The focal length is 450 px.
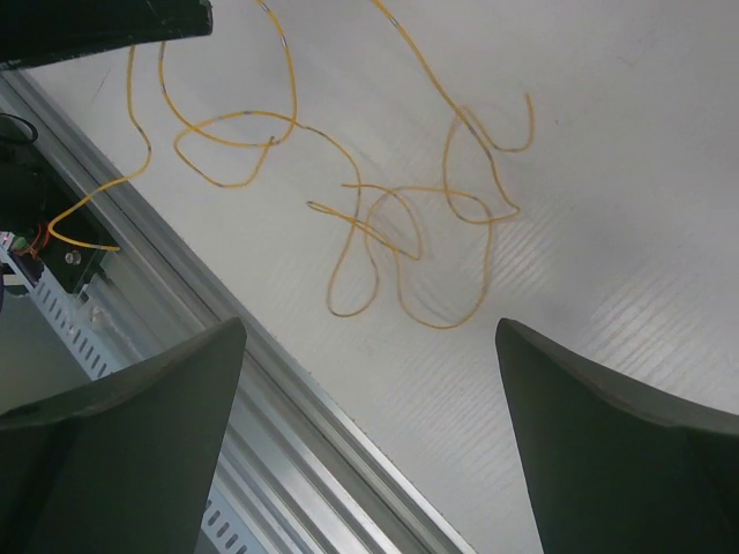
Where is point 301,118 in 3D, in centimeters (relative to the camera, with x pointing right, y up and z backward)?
(-4.8, 11.5, -31.2)

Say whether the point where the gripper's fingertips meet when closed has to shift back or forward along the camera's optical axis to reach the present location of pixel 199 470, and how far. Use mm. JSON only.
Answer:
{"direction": "back", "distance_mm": 36}

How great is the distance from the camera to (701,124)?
224mm

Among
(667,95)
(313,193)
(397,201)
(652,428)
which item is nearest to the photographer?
(652,428)

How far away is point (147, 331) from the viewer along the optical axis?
377 mm

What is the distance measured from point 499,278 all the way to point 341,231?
0.354 feet

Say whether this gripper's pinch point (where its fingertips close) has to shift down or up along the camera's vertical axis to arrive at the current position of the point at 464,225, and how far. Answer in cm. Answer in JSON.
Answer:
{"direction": "up", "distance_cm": 5.2}

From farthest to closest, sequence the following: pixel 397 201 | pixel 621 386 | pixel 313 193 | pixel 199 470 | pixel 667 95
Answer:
1. pixel 313 193
2. pixel 397 201
3. pixel 667 95
4. pixel 199 470
5. pixel 621 386

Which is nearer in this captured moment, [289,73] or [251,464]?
[289,73]

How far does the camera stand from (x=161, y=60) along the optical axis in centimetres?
36.3

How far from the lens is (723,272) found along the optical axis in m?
0.222

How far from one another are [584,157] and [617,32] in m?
0.066

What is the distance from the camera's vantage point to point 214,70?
342 millimetres

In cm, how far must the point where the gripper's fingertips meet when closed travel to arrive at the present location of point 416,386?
14.8

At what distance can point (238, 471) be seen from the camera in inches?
13.51

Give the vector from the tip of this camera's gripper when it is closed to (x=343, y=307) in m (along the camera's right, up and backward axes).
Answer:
(-0.017, 0.001, -0.155)

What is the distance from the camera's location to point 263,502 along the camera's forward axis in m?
0.335

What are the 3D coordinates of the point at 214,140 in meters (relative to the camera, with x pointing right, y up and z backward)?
(-0.120, 0.109, -0.343)

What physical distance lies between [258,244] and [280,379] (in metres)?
0.100

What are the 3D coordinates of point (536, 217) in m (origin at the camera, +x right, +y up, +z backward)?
(0.094, 0.037, -0.255)

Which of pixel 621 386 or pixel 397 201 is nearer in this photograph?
pixel 621 386

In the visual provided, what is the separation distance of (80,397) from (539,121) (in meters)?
0.252

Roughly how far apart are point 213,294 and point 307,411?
117 millimetres

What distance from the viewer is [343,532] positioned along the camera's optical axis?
310 millimetres

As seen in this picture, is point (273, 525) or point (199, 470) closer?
point (199, 470)

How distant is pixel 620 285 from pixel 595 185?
0.183 feet

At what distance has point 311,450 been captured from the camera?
0.318 m
